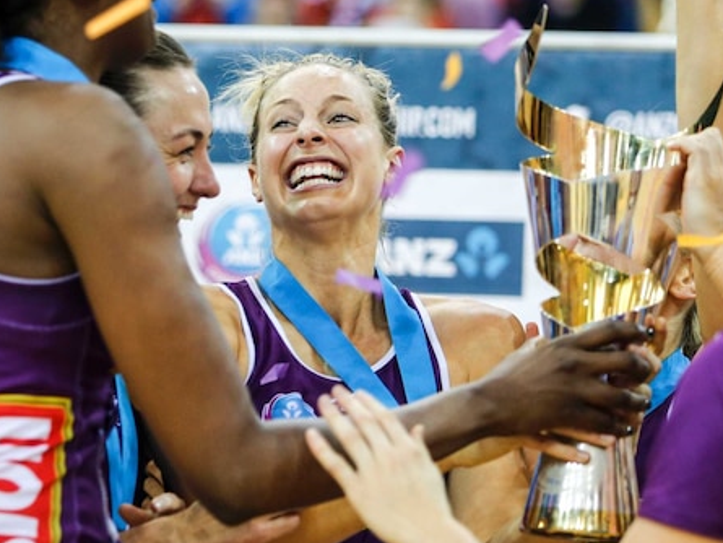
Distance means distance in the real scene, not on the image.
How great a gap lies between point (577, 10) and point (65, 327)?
16.0ft

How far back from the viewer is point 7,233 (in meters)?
2.17

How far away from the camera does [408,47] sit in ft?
15.7

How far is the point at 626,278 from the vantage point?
266 centimetres

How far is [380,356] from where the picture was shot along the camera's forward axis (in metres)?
3.43

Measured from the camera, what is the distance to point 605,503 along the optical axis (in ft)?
8.52

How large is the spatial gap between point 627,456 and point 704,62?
828mm

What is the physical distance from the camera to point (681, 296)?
363cm

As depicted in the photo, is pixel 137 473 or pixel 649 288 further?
pixel 137 473

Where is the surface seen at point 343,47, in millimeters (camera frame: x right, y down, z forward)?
(-48, -609, 4780)

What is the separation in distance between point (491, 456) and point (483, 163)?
2.12 metres

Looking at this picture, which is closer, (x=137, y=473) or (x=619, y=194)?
(x=619, y=194)

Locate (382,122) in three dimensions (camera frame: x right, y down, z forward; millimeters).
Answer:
(44, -310, 3665)

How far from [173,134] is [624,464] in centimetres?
121

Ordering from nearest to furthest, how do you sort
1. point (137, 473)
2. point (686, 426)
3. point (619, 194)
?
1. point (686, 426)
2. point (619, 194)
3. point (137, 473)

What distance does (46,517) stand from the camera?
7.23ft

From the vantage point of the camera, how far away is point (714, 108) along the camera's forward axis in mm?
2850

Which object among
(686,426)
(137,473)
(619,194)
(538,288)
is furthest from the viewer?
(538,288)

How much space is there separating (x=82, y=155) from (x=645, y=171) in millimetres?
912

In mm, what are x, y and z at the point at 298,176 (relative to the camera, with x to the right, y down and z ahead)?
(-125, -187, 3461)

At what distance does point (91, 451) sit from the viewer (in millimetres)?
2306

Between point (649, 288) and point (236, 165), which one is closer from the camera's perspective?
point (649, 288)

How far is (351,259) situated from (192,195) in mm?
344
